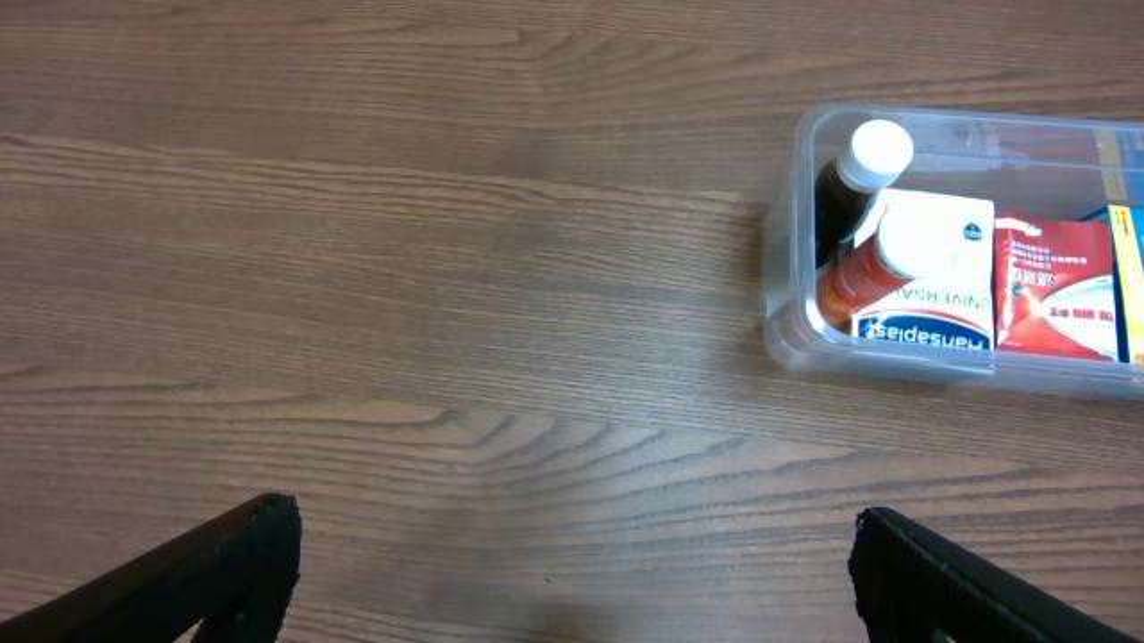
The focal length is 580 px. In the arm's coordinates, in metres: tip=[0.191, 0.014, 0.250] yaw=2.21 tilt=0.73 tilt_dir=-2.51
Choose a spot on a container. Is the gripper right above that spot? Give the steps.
Container: pixel (1039, 163)
Where the gripper would land: (570, 496)
Gap right in the image ~ 0.261 m
Gap up in the image ~ 0.181 m
Image right, in the arm's axes = (cos(yaw), sin(yaw)) = (cos(2.21), sin(2.21)) = (-0.597, 0.803)
Image up, in the arm's axes = (-sin(yaw), cos(yaw)) = (-0.803, -0.597)
Move = gap right * image right + gap up * image up = 0.261 * (-0.597, 0.803) + 0.181 * (-0.803, -0.597) = (-0.301, 0.102) m
New position = tip + move = (0.191, 0.014) + (-0.301, 0.102) = (-0.110, 0.116) m
Distance to move = sqrt((-0.301)**2 + 0.102**2) = 0.318 m
Lined up (within 0.02 m)? 0.318 >= 0.02, so no
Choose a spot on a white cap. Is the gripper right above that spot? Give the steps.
White cap: pixel (876, 159)
Where the gripper would land: (570, 496)
Gap right in the image ~ 0.144 m
Gap up in the image ~ 0.156 m
Image right, in the arm's axes = (cos(yaw), sin(yaw)) = (cos(2.21), sin(2.21)) = (-0.597, 0.803)
Image up, in the arm's axes = (-sin(yaw), cos(yaw)) = (-0.803, -0.597)
Move = gap right * image right + gap up * image up = 0.144 * (-0.597, 0.803) + 0.156 * (-0.803, -0.597) = (-0.211, 0.023) m
New position = tip + move = (0.191, 0.014) + (-0.211, 0.023) = (-0.020, 0.037) m
Distance to move = sqrt((-0.211)**2 + 0.023**2) = 0.212 m
Lined up (within 0.02 m)? 0.212 >= 0.02, so no
